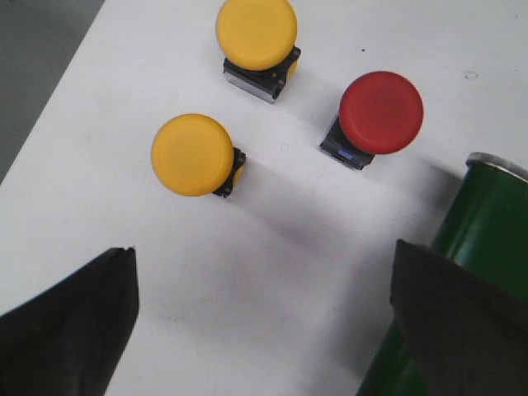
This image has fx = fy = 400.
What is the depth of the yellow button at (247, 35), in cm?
18.7
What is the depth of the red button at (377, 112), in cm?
18.3
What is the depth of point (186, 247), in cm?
25.9
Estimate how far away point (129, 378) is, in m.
0.25
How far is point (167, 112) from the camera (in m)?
0.26
